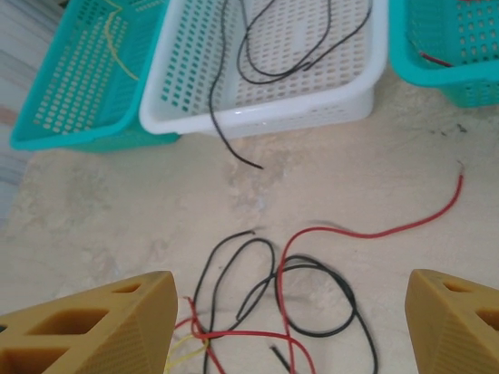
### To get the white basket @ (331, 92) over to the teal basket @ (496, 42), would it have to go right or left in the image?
right

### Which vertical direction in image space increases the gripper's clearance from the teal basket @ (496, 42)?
down

